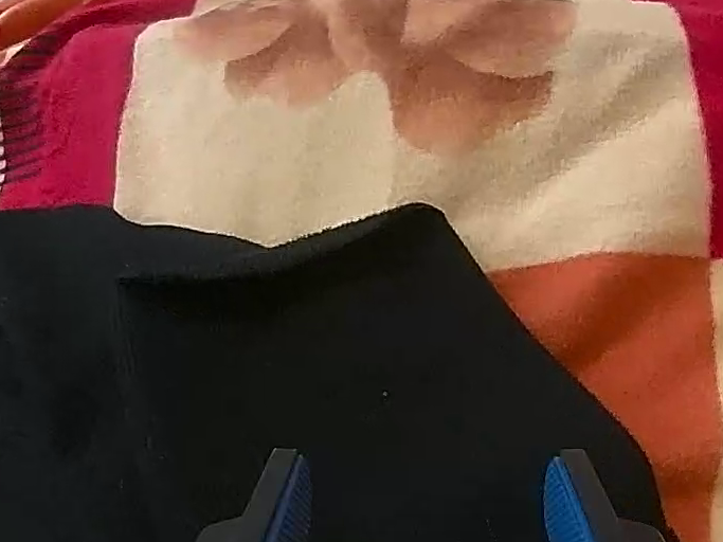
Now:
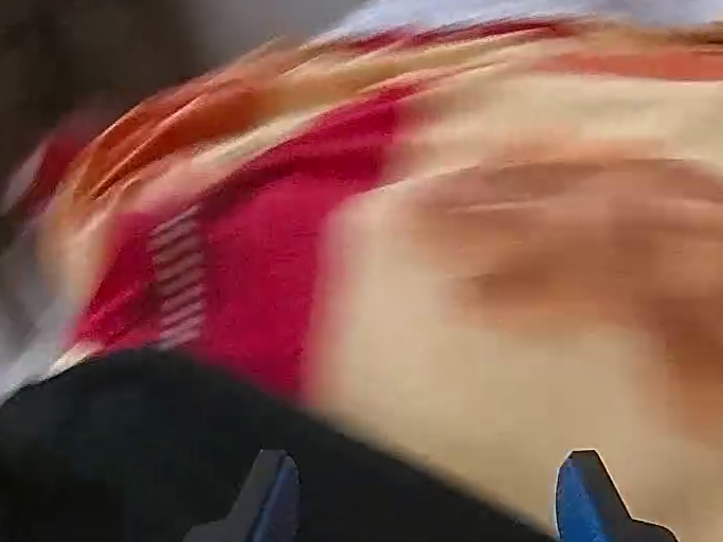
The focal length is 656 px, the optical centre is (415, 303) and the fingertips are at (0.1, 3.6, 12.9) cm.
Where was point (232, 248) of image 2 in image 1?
[41, 88]
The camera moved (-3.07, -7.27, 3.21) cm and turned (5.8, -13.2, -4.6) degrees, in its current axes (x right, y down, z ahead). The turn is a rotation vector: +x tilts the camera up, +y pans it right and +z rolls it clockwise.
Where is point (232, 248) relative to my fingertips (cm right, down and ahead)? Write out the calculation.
In image 1: (41, 88)
Lens distortion: too large to triangulate
Estimated depth: about 34.1 cm
Right of the camera: about -9.8 cm
Down from the camera: about -3.0 cm
From the fingertips = (right, down, depth) - fingertips = (-9.8, -3.0, 34.1) - (0.1, 3.6, 12.9) = (-9.9, -6.6, 21.2) cm
Between the fingers? no
